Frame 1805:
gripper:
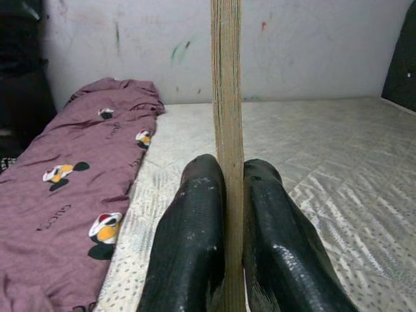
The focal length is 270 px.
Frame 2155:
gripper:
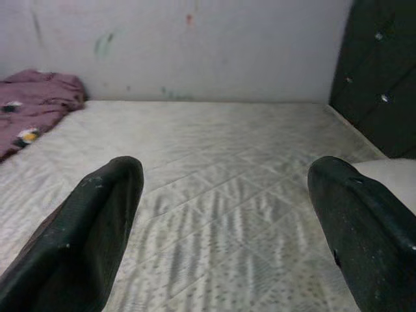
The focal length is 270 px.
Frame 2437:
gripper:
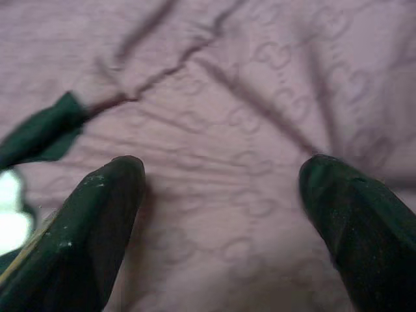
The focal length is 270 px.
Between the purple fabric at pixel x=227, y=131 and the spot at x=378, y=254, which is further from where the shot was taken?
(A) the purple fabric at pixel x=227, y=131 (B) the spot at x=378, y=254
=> (A)
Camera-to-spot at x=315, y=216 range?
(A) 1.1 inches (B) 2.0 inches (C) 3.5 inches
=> (C)
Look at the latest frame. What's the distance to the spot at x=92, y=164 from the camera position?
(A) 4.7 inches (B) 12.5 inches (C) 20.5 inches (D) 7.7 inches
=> (A)
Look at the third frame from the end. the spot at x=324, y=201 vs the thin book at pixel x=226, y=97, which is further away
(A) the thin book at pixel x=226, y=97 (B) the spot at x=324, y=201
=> (B)
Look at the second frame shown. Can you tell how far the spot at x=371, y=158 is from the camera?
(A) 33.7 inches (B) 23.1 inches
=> (A)
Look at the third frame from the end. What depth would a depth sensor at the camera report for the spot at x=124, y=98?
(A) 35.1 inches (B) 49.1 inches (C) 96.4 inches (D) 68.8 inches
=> (B)
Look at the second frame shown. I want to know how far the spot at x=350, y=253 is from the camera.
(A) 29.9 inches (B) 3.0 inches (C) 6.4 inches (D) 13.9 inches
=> (B)
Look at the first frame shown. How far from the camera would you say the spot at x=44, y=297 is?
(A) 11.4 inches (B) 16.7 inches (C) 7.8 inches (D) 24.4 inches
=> (B)
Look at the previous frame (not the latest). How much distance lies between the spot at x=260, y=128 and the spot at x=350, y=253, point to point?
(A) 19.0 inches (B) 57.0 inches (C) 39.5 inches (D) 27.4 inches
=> (C)
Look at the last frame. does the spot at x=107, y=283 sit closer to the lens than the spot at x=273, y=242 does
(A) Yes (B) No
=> (A)
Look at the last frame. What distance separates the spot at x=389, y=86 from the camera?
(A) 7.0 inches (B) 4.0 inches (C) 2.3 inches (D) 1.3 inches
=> (B)
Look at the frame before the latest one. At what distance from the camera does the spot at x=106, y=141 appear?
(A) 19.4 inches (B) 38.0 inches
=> (B)
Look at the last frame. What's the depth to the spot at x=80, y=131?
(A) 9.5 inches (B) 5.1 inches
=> (B)
